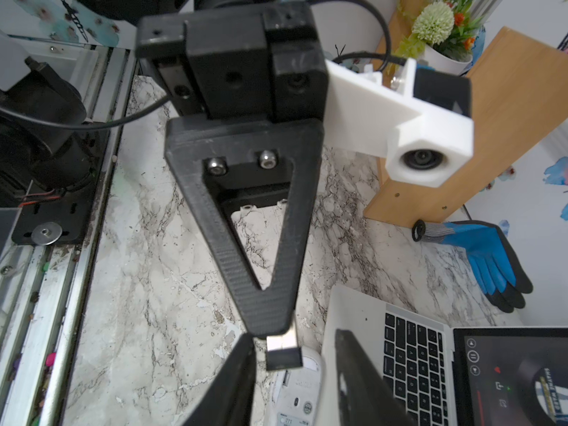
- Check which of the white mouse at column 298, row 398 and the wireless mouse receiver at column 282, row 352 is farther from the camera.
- the white mouse
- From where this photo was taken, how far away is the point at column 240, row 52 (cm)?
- approximately 7.6 cm
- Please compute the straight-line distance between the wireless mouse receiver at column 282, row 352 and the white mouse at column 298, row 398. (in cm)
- approximately 24.7 cm
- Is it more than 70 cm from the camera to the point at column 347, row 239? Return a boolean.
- false
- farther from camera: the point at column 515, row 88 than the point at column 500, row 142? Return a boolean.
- false
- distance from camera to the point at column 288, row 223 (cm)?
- approximately 8.9 cm
